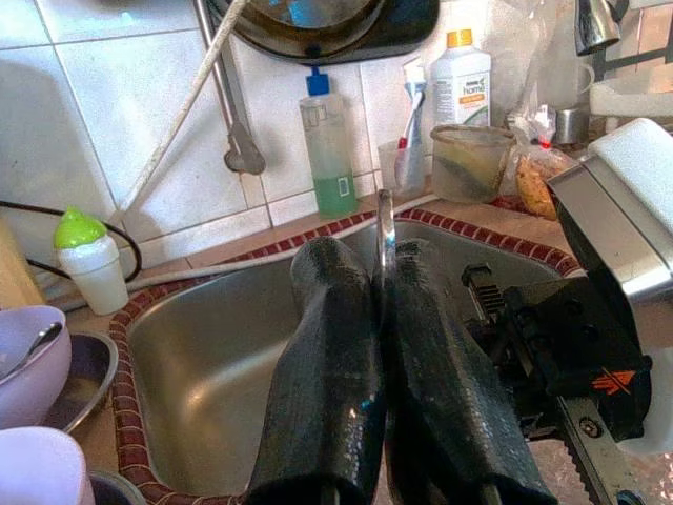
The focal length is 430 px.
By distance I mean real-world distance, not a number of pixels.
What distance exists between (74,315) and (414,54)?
1.994 ft

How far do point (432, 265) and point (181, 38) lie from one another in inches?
21.43

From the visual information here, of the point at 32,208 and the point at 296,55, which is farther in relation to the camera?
the point at 296,55

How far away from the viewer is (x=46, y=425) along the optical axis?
0.286 m

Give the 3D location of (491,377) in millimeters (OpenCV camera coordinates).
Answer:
(22, 18, 62)

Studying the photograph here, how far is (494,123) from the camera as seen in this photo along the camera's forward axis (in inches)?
28.92

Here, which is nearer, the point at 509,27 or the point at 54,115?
the point at 54,115

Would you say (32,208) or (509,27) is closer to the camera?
(32,208)

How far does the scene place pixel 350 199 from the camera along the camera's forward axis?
0.629 metres

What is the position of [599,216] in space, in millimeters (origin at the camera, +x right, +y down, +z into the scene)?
(64, -9, 103)

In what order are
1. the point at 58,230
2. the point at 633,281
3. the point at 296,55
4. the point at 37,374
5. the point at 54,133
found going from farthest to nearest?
1. the point at 296,55
2. the point at 54,133
3. the point at 58,230
4. the point at 37,374
5. the point at 633,281

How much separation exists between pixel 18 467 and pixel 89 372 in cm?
13.2

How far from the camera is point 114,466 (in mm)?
265

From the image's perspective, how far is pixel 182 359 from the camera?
50.0cm

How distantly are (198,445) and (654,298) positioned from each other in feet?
1.521

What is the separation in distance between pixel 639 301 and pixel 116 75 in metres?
0.556

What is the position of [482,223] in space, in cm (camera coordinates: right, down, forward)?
(17.9, -3.6, 52.7)

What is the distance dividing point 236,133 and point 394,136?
294 millimetres

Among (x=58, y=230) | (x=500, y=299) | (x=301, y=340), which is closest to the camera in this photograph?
(x=301, y=340)

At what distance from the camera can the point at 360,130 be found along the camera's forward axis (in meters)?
0.672

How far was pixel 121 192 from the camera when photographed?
52.4cm

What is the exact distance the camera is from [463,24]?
68.0 cm

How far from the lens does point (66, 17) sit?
0.456 metres
